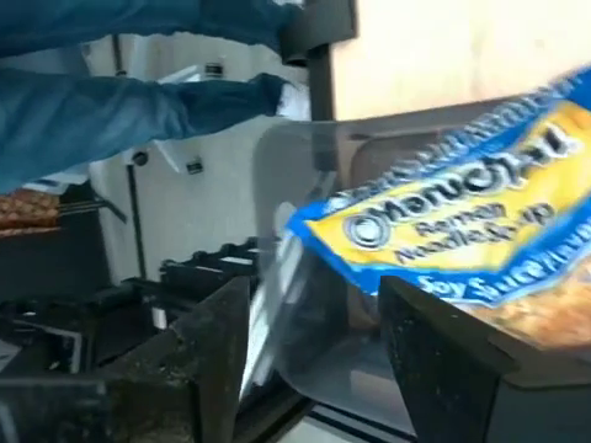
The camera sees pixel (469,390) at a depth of 66 millimeters.
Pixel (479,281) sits 171 millimeters from the camera.
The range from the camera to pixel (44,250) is 1785 millimeters.
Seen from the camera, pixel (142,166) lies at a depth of 1828 millimeters.
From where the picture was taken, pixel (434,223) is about 172 millimeters away.
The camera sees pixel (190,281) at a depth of 395 millimeters.
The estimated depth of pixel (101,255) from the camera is 2018 millimeters.
